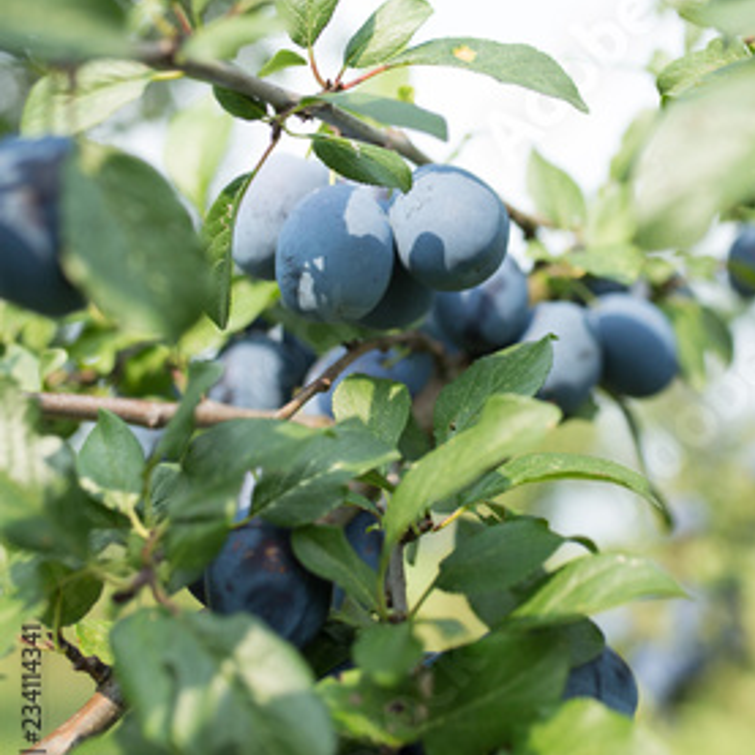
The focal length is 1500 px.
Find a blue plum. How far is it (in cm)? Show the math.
Position in the image: (336, 254)
Edges: (320, 320), (352, 186)
Span in the image = √((352 - 320)² + (320 - 186)²) = 138 px
Actual span ≈ 4.4 cm
Depth = focal length · actual span / span in the image = 1500 · 4.4 / 138 = 47.8 cm
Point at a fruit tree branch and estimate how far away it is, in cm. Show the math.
Position in the image: (306, 113)
Edges: (145, 47), (543, 222)
Span in the image = √((543 - 145)² + (222 - 47)²) = 435 px
Actual span ≈ 12.4 cm
Depth = focal length · actual span / span in the image = 1500 · 12.4 / 435 = 42.8 cm
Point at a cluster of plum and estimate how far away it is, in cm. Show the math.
Position in the image: (437, 282)
Edges: (241, 211), (677, 369)
Span in the image = √((677 - 241)² + (369 - 211)²) = 464 px
Actual span ≈ 15.5 cm
Depth = focal length · actual span / span in the image = 1500 · 15.5 / 464 = 50.1 cm
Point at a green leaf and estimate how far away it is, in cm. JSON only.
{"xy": [224, 699], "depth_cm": 35.0}
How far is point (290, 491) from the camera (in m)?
0.418
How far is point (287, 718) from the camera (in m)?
0.347
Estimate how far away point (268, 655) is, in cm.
35.4
